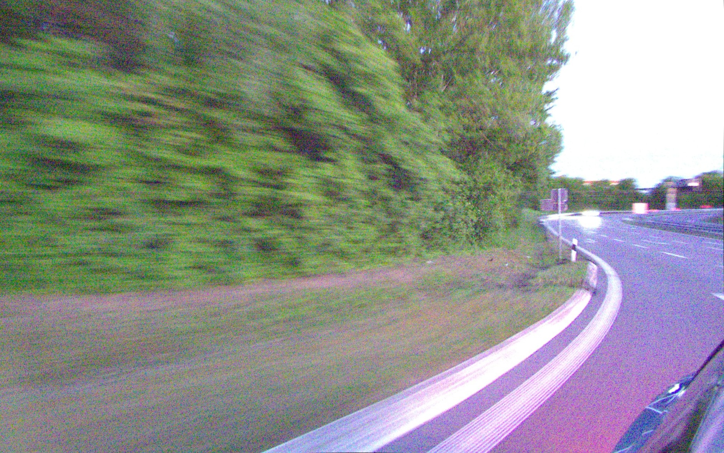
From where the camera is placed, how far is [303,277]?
25.7 ft

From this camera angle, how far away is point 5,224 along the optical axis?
5.20 metres

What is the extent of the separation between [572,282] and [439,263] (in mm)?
3511

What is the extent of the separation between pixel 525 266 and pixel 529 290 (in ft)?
20.5

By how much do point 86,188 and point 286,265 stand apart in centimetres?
361

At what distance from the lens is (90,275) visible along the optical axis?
225 inches

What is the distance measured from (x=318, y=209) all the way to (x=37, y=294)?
15.7 feet

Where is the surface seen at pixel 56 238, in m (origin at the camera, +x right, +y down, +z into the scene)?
(-4.27, 0.22, 5.31)

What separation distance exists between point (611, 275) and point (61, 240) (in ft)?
43.4

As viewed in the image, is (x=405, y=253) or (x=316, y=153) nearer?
(x=316, y=153)

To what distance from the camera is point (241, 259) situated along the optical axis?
6.91 metres

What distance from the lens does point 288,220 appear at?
7089 mm

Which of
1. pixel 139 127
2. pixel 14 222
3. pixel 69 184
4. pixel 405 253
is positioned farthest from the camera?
pixel 405 253

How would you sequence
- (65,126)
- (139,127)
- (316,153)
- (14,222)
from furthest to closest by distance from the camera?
(316,153)
(139,127)
(14,222)
(65,126)

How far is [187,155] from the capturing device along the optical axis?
20.8 ft

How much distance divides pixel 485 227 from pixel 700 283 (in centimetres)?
869

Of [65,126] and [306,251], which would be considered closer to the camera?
[65,126]

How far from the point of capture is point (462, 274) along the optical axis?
34.0 feet

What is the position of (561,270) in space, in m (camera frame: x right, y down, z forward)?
(6.32, 1.44, 11.60)

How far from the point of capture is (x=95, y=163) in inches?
201

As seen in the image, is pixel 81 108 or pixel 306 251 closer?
pixel 81 108

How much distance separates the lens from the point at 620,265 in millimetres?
13751

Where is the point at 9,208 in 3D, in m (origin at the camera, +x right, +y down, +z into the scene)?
(-4.85, -0.18, 5.23)
